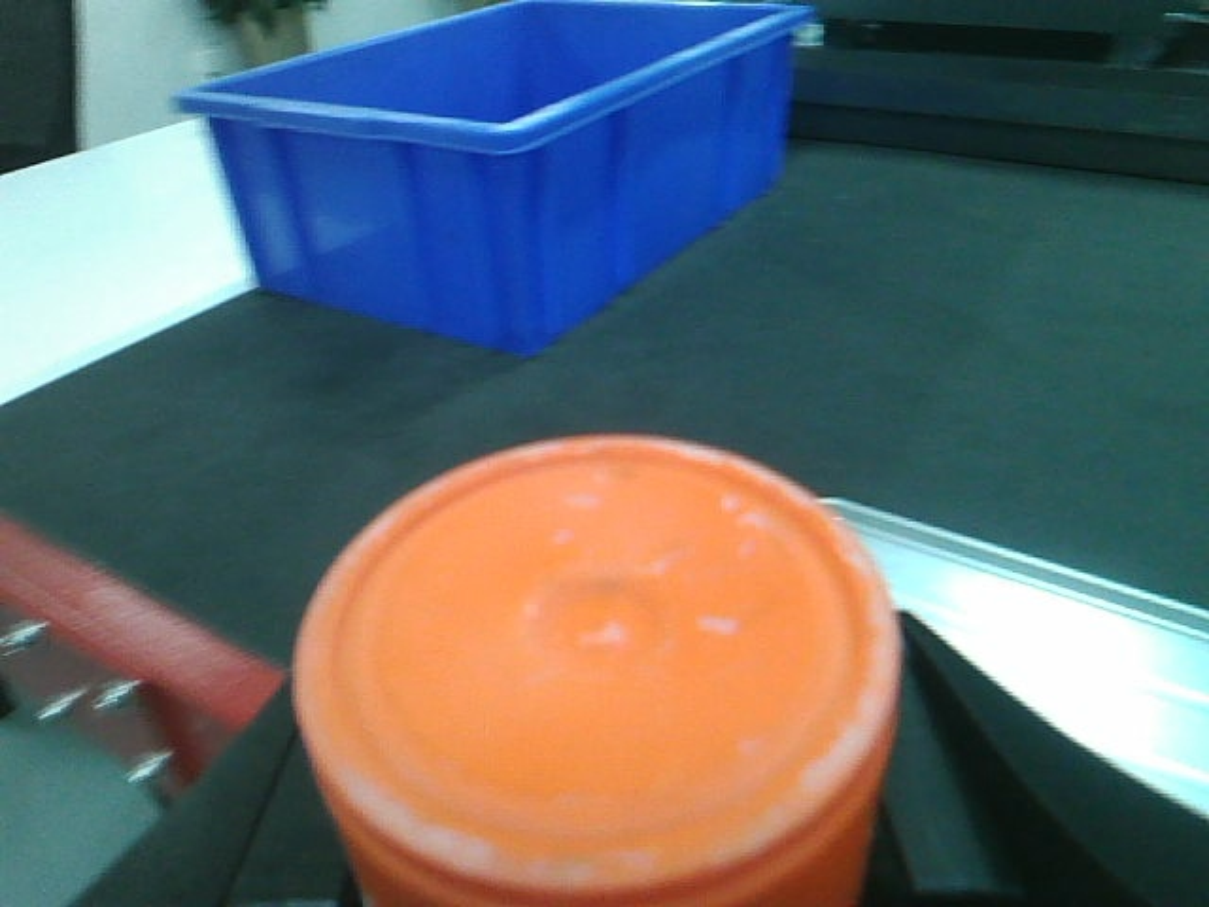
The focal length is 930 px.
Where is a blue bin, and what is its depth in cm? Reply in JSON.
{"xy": [467, 178], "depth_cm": 63.6}
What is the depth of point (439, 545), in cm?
9.1
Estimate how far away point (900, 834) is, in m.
0.08
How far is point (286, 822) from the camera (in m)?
0.08
